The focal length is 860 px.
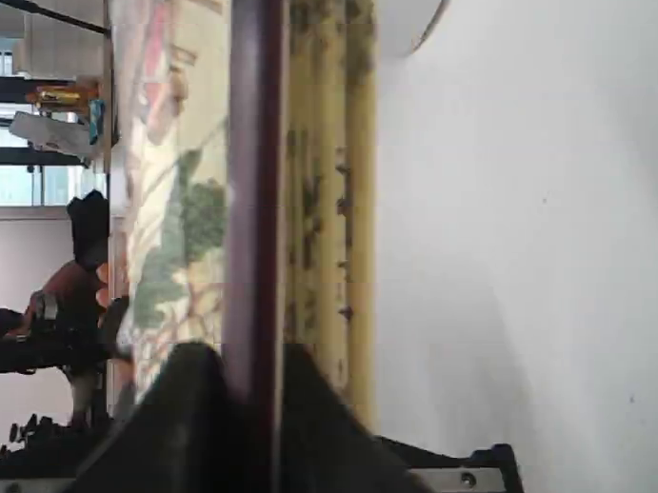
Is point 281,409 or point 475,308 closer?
point 281,409

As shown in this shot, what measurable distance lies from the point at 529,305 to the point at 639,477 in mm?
69

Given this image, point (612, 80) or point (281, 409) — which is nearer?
point (281, 409)

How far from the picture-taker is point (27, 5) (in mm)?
2230

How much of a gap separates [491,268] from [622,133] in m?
0.089

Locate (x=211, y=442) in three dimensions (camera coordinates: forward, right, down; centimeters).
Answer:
(9.8, -1.3, 2.2)

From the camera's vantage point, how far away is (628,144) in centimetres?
25.9

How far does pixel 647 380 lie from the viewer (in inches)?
10.13

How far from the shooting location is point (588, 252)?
27.9cm

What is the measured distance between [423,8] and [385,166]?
93 millimetres

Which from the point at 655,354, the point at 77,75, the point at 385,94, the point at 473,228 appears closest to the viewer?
the point at 655,354

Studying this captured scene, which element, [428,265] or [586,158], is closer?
[586,158]

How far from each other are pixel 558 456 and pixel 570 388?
0.082ft

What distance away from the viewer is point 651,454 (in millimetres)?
257

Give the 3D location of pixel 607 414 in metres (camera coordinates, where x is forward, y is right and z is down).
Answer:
(0.275, 0.082, 0.050)

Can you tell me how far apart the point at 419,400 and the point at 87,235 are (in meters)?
2.677

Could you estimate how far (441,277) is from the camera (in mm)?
376

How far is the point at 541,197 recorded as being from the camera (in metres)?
0.302

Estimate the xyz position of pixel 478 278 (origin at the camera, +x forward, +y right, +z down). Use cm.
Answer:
(34.7, 5.7, 1.2)

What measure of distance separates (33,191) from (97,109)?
6.634ft

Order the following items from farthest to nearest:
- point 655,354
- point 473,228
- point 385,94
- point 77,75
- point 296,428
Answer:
point 77,75 → point 385,94 → point 473,228 → point 655,354 → point 296,428

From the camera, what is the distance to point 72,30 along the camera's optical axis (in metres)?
2.418

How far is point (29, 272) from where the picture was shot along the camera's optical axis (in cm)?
337.0
